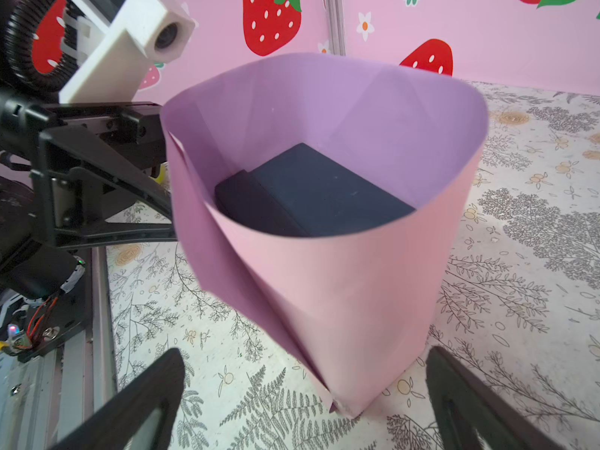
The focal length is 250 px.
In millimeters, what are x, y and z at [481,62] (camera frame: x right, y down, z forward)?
(370, -310, 497)

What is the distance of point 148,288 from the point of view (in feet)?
1.050

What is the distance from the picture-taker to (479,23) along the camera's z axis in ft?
1.534

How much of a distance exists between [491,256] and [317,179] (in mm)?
197

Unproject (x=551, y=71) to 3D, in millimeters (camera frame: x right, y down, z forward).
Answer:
(436, -249, 419)

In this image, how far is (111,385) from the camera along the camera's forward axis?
0.245m

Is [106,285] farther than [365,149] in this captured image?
Yes

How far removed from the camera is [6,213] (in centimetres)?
27.1

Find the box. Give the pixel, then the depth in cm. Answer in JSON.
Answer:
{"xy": [311, 195], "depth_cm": 15.5}

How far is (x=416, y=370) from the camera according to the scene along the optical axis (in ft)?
0.635

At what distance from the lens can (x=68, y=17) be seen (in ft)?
0.501

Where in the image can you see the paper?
(358, 291)

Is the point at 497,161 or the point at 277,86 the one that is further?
the point at 497,161

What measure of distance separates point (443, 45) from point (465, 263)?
0.525m

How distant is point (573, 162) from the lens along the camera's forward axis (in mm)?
293

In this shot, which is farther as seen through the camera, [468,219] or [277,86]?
[468,219]

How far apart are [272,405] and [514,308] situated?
21.0cm

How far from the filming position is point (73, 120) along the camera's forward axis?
0.497 feet

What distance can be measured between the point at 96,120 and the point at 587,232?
0.416m
